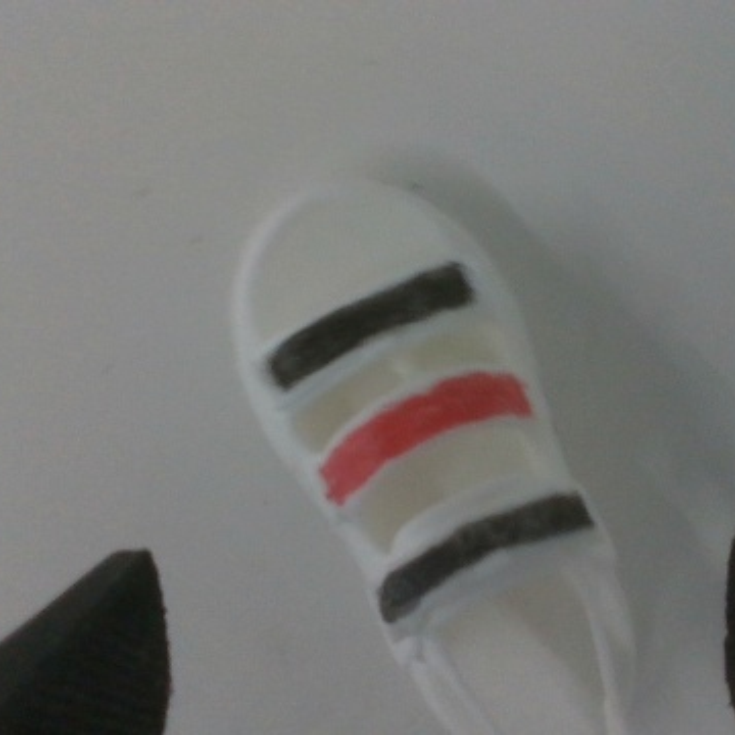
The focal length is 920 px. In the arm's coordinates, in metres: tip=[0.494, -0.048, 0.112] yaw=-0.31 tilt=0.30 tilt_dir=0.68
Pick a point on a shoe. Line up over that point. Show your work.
Shoe: at (427, 470)
Going straight down, the gripper lands at: (407, 514)
Error right in the image ≈ 0.004 m
Error up in the image ≈ 0.007 m
Image right, in the arm's axes = (cos(yaw), sin(yaw)) = (cos(-0.31), sin(-0.31)) = (0.952, -0.305)
Image up, in the arm's axes = (-sin(yaw), cos(yaw)) = (0.305, 0.952)
Move = error right × image right + error up × image up = 0.004 × (0.952, -0.305) + 0.007 × (0.305, 0.952) = (0.006, 0.005) m
New position = tip + move = (0.494, -0.048) + (0.006, 0.005) = (0.500, -0.043) m
Length of the move = √(0.006² + 0.005²) = 0.008 m
Already lined up (within 0.02 m)? 0.008 < 0.02, so yes
